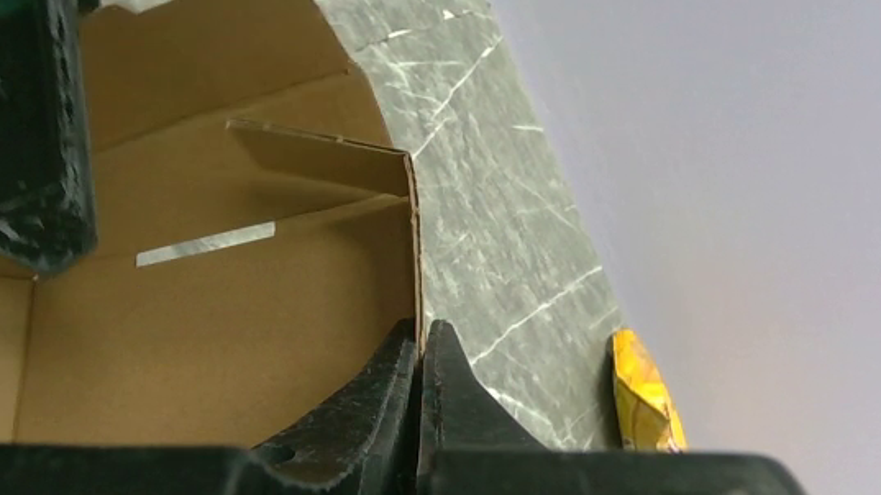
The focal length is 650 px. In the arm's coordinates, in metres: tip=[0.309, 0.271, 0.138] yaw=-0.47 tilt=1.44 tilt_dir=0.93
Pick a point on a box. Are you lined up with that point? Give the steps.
Box: at (238, 128)
Going straight down, the gripper lands at: (126, 415)
Gap right in the picture ~ -0.041 m (as if seen from straight overhead; perspective puts the point's pixel right of the landing spot)
Gap up in the picture ~ 0.045 m
Picture right, in the arm's axes = (cos(yaw), sin(yaw)) = (cos(-0.47), sin(-0.47)) = (0.892, -0.453)
Picture up, in the arm's axes = (-sin(yaw), cos(yaw)) = (0.453, 0.892)
Move = gap right * picture right + gap up * picture up = -0.041 * (0.892, -0.453) + 0.045 * (0.453, 0.892) = (-0.016, 0.059) m
New position = tip + move = (0.309, 0.271) + (-0.016, 0.059) = (0.293, 0.330) m
Length of the move = sqrt((-0.016)**2 + 0.059**2) = 0.061 m
Lined up (within 0.02 m)? 0.061 >= 0.02, so no
